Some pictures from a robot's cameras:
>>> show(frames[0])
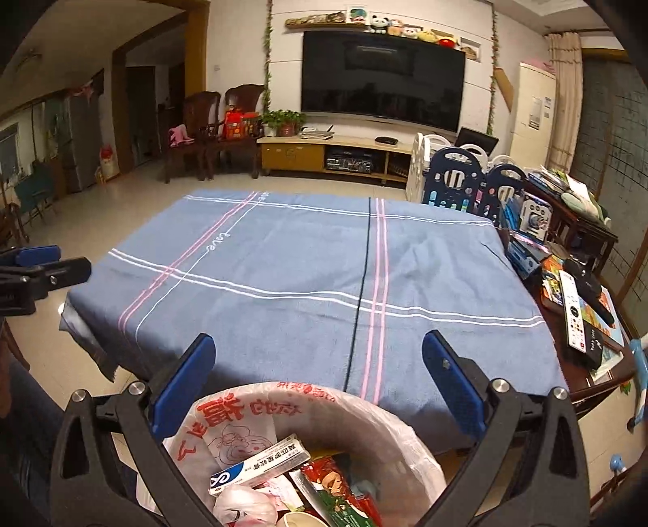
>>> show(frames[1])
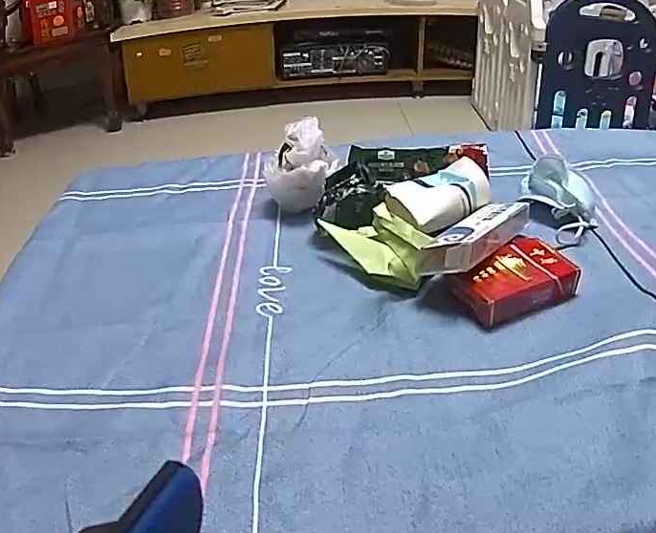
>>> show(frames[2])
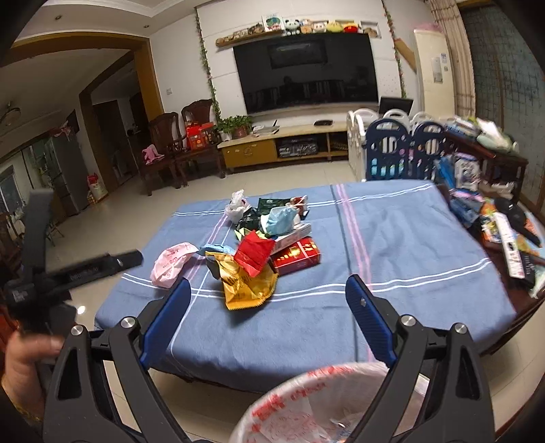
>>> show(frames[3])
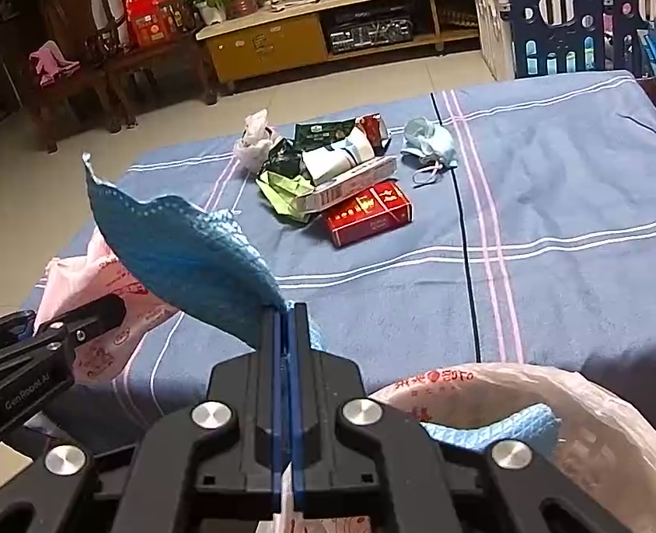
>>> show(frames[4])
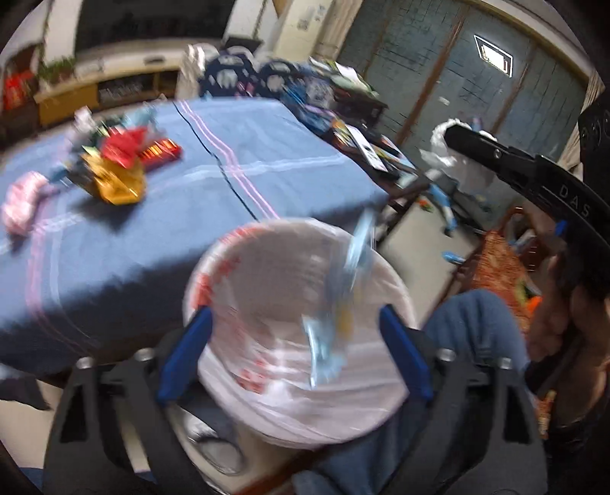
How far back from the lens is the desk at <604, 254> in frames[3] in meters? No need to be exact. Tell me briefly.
Its depth is about 0.40 meters.
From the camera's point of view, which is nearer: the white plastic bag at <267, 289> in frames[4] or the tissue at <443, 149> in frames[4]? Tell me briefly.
That's the tissue.
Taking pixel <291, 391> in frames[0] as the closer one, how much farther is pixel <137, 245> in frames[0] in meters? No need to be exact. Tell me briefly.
By about 0.23 meters.
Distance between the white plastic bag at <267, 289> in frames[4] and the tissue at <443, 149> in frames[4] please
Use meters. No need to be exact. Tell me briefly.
Around 0.33 meters.
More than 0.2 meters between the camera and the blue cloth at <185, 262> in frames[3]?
No
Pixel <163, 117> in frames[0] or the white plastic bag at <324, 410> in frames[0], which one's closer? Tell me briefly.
That would be the white plastic bag at <324, 410> in frames[0].
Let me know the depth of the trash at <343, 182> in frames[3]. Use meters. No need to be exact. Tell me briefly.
Approximately 0.52 meters.
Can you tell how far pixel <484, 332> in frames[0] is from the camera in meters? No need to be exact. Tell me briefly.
Close to 0.29 meters.
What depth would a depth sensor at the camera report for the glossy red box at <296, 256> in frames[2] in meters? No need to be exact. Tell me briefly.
I'd estimate 0.39 meters.
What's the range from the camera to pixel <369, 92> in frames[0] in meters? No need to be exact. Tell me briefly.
Roughly 2.06 meters.
